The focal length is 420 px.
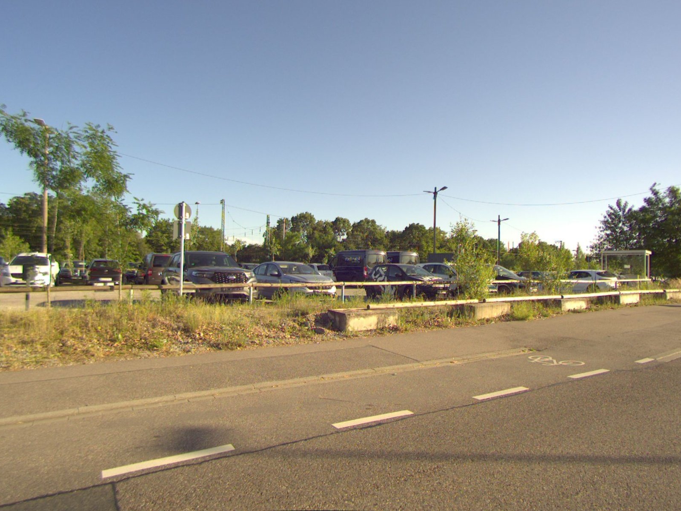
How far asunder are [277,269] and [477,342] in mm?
7066

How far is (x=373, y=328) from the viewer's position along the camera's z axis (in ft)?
31.3

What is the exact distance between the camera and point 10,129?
26.5 feet

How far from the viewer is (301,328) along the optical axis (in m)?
8.72

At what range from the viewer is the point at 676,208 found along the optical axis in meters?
29.2

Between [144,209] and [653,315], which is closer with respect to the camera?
[144,209]

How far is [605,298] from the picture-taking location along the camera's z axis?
1643 centimetres

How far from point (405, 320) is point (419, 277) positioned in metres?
4.59

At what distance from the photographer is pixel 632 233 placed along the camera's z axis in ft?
95.8

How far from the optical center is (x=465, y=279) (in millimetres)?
15089

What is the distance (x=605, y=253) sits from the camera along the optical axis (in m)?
31.1

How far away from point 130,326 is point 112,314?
1.91ft

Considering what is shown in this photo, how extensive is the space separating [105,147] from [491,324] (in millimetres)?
9845

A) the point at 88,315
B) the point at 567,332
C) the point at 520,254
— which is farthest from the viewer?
the point at 520,254

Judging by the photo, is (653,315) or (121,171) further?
(653,315)

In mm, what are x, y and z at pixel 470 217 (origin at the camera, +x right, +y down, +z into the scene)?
(4875, -1361, 16137)

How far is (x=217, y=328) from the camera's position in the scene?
7.85m

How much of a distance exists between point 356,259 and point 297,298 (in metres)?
17.1

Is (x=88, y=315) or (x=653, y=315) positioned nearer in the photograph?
(x=88, y=315)

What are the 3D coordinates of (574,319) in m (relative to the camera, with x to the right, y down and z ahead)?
(6.10, 1.62, 11.27)

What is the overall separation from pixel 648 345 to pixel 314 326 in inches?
256

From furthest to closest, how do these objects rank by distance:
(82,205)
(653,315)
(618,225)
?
(618,225) > (653,315) > (82,205)

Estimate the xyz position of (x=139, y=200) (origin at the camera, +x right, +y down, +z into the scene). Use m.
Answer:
(-4.27, -1.11, 8.69)
